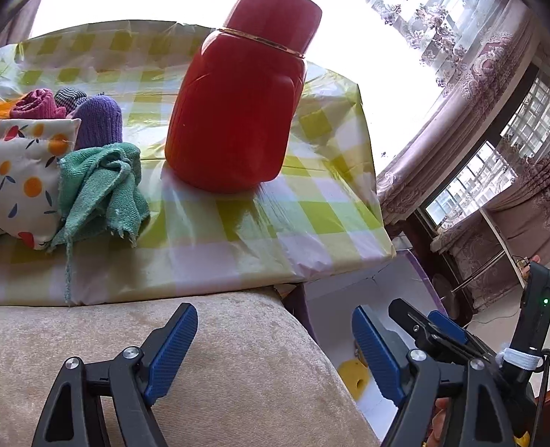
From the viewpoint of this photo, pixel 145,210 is 0.186 meters away.
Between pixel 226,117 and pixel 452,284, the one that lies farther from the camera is pixel 452,284.
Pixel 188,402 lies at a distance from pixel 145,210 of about 0.161 meters.
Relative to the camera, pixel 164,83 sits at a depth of 0.410 meters.
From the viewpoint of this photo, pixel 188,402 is 0.085 meters away.
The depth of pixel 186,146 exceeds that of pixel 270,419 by 0.121 meters.
